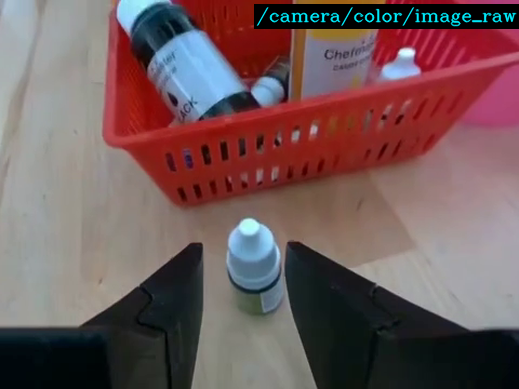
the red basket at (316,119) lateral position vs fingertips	2.7 cm to the right
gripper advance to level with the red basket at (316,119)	3.2 cm
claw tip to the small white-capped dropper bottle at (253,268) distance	0.5 cm
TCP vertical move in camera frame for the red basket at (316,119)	Up
